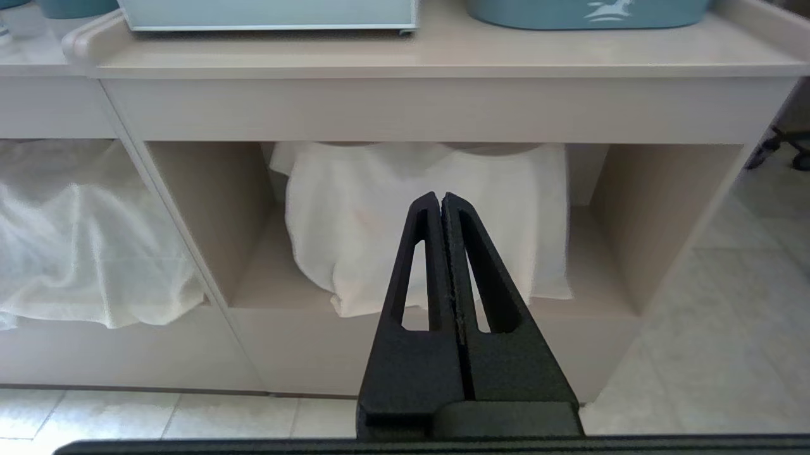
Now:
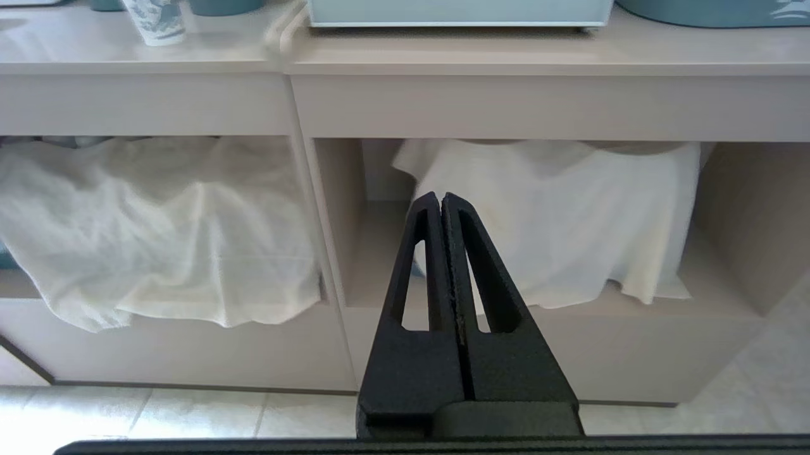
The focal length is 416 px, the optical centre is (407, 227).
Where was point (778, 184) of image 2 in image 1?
[649, 185]
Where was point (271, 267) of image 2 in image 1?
[155, 268]
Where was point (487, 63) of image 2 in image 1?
[284, 67]
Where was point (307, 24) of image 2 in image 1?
[126, 28]
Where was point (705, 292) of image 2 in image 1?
[590, 293]
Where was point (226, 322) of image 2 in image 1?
[111, 323]
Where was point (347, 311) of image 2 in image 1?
[231, 312]
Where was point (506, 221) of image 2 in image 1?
[377, 222]
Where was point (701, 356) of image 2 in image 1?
[593, 356]
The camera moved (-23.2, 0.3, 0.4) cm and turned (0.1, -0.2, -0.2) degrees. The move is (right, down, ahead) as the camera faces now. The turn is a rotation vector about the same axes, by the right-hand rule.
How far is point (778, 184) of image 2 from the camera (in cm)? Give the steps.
Match in image 1: (649, 185)
Lens distortion: small
With the camera's turn undone = (649, 185) rotated by (-0.1, 0.2, 0.2) degrees = (651, 186)
Disparity in x = 651 - 778 = -127 px
Pixels from centre = 651 - 407 = 244 px
Depth = (focal length * move right - pixels from centre * move ahead) / disparity = (416 * (-23.2) - 244 * 0.4) / (-127) = (-9651.2 - 97.6) / (-127) = -9748.8 / (-127) = 76.8 cm
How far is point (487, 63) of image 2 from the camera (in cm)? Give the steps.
Match in image 1: (284, 67)
Lens distortion: small
With the camera's turn undone = (284, 67) rotated by (-0.1, 0.2, 0.2) degrees = (286, 68)
Disparity in x = 286 - 487 = -201 px
Pixels from centre = 286 - 407 = -121 px
Depth = (focal length * move right - pixels from centre * move ahead) / disparity = (416 * (-23.2) - (-121) * 0.4) / (-201) = (-9651.2 - (-48.4)) / (-201) = -9602.8 / (-201) = 47.8 cm
